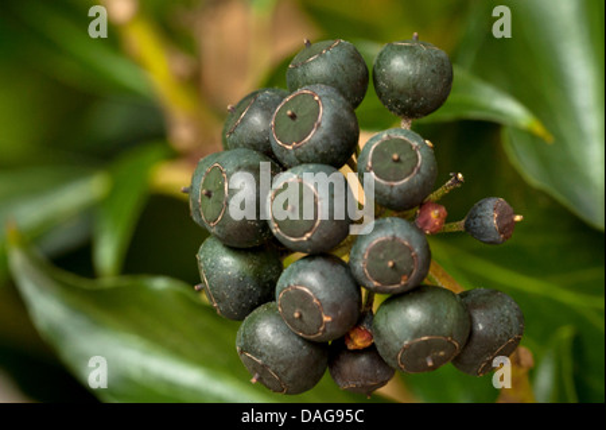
Query: Planning a pinch grasp: is the bunch of berries narrower than the 5 centimetres finger gap?
Result: yes
